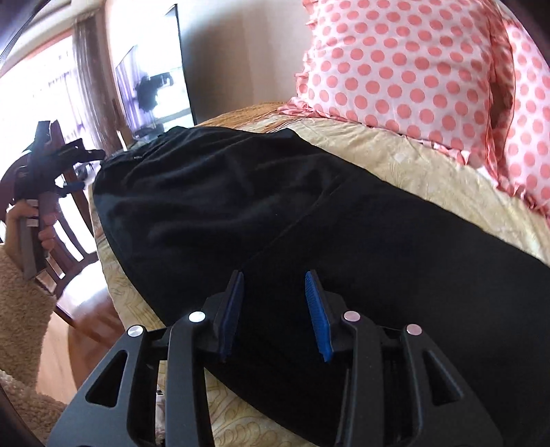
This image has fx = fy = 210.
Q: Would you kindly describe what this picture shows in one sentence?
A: A large black cloth is spread over a bed with pink polka-dot pillows, with gripper fingers in the foreground and a hand holding another black device at the left.
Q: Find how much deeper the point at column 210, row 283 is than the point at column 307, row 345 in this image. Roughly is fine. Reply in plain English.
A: The depth of the point at column 210, row 283 minus the depth of the point at column 307, row 345 comes out to 30 millimeters.
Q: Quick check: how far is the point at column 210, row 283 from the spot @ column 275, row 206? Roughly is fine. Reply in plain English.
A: The real-world distance between the point at column 210, row 283 and the spot @ column 275, row 206 is approximately 84 millimeters.
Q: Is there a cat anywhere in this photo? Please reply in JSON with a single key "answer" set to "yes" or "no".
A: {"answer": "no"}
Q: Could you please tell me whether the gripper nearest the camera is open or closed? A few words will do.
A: It is open.
